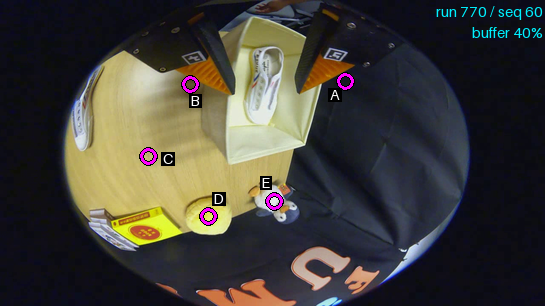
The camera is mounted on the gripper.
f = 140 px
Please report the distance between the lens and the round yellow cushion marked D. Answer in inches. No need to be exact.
13
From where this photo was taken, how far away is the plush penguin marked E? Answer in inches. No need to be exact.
19
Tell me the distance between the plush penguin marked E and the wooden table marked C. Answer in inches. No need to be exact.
18
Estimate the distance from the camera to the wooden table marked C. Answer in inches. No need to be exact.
10
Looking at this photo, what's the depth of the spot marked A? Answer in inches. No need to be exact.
25
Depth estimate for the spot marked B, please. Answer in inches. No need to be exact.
10
